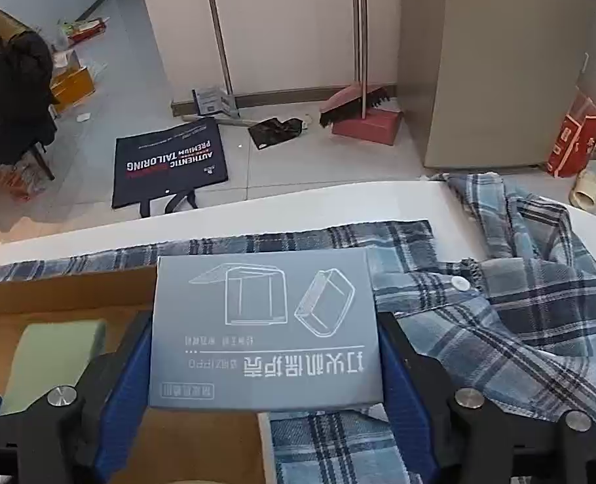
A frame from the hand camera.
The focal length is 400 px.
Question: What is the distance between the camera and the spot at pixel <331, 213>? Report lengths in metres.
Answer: 0.290 metres.

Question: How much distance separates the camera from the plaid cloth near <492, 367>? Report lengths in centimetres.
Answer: 17.9 centimetres.

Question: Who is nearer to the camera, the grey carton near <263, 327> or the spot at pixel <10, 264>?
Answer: The grey carton near <263, 327>.

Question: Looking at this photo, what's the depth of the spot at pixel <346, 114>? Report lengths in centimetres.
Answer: 140.8 centimetres.

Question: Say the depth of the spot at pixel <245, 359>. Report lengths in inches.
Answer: 4.1 inches.

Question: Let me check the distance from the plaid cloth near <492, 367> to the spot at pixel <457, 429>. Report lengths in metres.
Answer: 0.127 metres.

